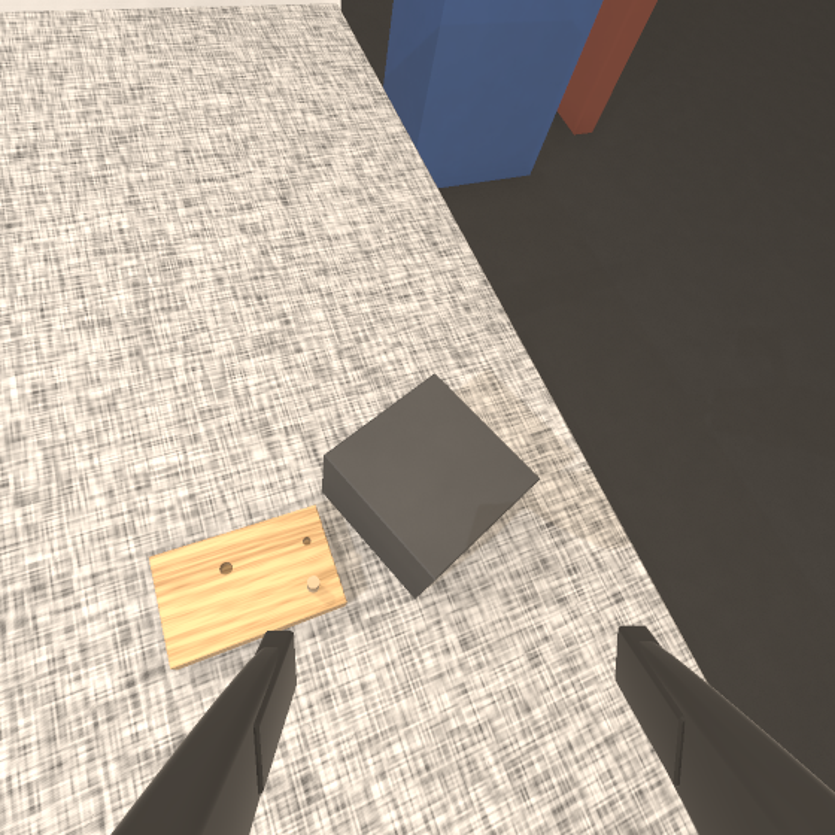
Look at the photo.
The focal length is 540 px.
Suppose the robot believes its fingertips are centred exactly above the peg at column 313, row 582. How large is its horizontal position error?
0.05 meters.
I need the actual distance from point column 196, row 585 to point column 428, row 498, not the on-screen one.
0.11 meters.
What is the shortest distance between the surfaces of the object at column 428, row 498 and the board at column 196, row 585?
0.01 meters.
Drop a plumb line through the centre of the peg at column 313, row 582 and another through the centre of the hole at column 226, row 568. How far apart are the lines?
0.04 meters.
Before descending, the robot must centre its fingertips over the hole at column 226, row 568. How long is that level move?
0.09 meters.
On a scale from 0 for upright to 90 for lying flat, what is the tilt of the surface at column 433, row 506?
90°.
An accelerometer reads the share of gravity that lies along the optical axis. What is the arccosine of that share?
29°.
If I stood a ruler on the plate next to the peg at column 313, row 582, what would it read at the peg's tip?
0.01 meters.
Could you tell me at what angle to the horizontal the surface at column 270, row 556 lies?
0°.
